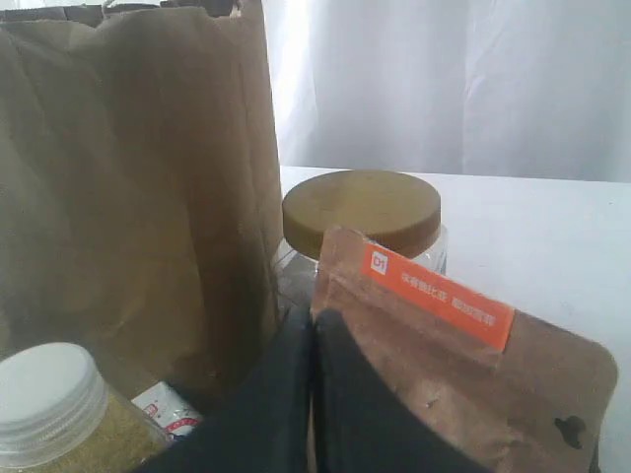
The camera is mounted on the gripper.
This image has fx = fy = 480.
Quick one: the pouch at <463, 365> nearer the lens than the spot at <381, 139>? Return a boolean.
True
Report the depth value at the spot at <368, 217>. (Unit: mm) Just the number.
257
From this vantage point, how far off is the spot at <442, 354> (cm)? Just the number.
18
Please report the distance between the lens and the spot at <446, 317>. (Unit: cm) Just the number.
17
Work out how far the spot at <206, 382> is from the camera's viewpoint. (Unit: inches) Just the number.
13
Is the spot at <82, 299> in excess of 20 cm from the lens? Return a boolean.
True
